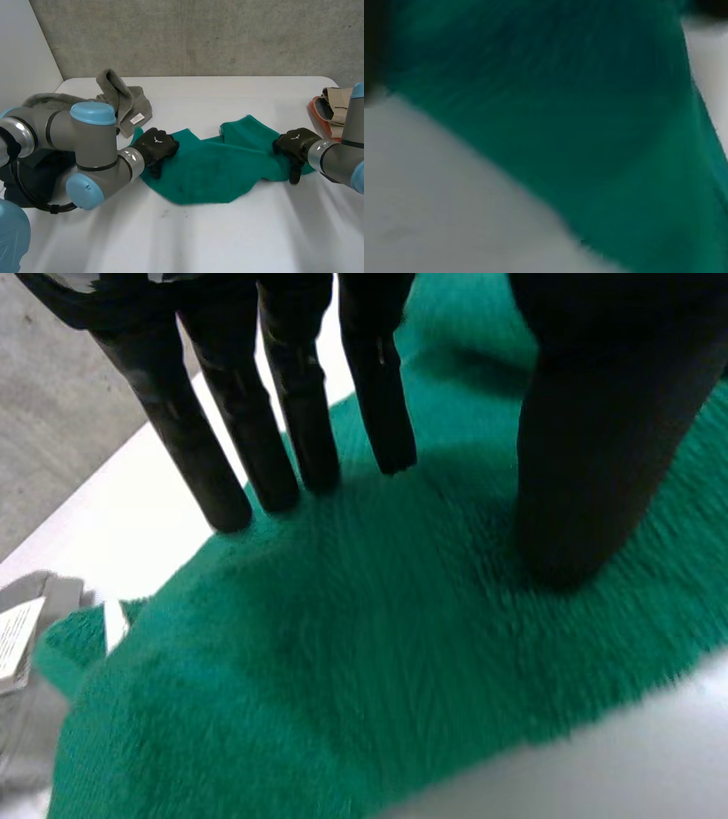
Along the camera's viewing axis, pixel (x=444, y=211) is 138 mm out.
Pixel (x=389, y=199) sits 134 mm from the camera.
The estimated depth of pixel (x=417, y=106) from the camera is 145 mm.
